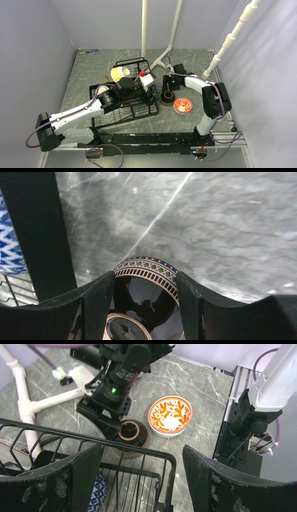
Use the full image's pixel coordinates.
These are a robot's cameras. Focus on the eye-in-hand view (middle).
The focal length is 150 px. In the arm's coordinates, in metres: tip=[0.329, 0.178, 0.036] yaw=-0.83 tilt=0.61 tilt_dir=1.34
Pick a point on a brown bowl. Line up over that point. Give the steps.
Brown bowl: pixel (147, 273)
Spot straight below the gripper: (145, 274)
Offset right in the picture ~ 0.005 m
Offset up in the picture ~ 0.006 m
Picture right, in the arm's axes = (cos(yaw), sin(yaw)) = (cos(-0.83), sin(-0.83)) = (0.675, -0.738)
Picture up, in the arm's axes = (-sin(yaw), cos(yaw)) = (0.738, 0.675)
Move = offset right * picture right + offset up * picture up = 0.005 * (0.675, -0.738) + 0.006 * (0.738, 0.675) = (0.008, 0.000) m
Goal = tip + move = (0.329, 0.178) + (0.008, 0.000) = (0.337, 0.178) m
Length of the move = sqrt(0.008**2 + 0.000**2) = 0.008 m
Lined up already (within 0.02 m)? 0.008 < 0.02, so yes
